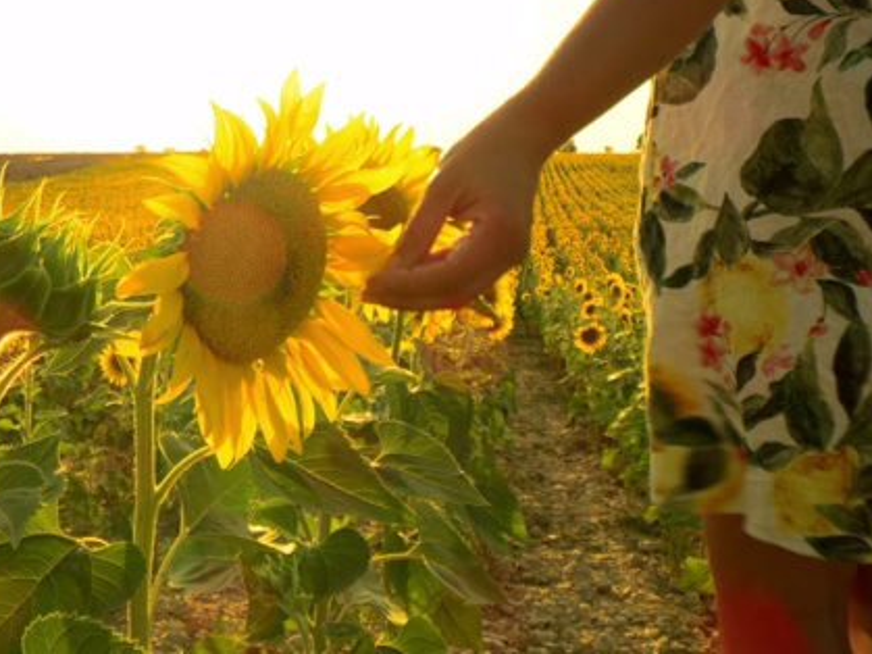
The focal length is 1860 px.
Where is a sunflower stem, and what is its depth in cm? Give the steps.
Pixel: (144, 500)
Edges: (142, 646), (146, 357)
Apparent size = sqrt((146 - 142)^2 + (646 - 357)^2) = 289 px
Physical size ≈ 19.4 cm
Depth = focal length * physical size / apparent size = 1860 * 19.4 / 289 = 124.9 cm
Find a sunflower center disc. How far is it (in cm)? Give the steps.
Pixel: (254, 267)
Edges: (223, 359), (290, 173)
Apparent size = sqrt((290 - 223)^2 + (359 - 173)^2) = 198 px
Physical size ≈ 13.0 cm
Depth = focal length * physical size / apparent size = 1860 * 13.0 / 198 = 122.1 cm
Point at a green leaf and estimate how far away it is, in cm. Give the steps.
Pixel: (329, 478)
Edges: (252, 453), (406, 509)
Apparent size = sqrt((406 - 252)^2 + (509 - 453)^2) = 164 px
Physical size ≈ 10.8 cm
Depth = focal length * physical size / apparent size = 1860 * 10.8 / 164 = 122.5 cm
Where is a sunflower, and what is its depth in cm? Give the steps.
Pixel: (263, 278)
Edges: (229, 465), (292, 78)
Apparent size = sqrt((292 - 229)^2 + (465 - 78)^2) = 392 px
Physical size ≈ 26.1 cm
Depth = focal length * physical size / apparent size = 1860 * 26.1 / 392 = 123.8 cm
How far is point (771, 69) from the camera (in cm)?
128.4
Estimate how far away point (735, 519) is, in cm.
133.1
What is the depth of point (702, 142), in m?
1.324
